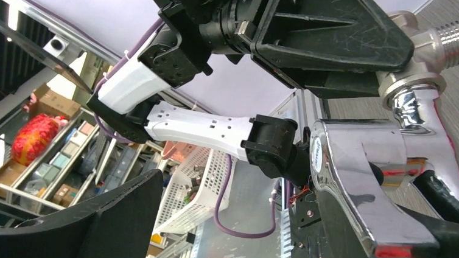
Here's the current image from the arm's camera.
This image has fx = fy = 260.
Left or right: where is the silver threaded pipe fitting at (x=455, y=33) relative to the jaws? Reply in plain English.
Confirmed: right.
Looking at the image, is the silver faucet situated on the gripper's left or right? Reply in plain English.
From what I can see, right.
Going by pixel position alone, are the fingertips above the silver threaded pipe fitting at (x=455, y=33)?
No.
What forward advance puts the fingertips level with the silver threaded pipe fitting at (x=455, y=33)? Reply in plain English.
I'd say 32 mm.
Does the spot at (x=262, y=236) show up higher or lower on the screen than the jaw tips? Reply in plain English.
In the picture, the spot at (x=262, y=236) appears lower than the jaw tips.
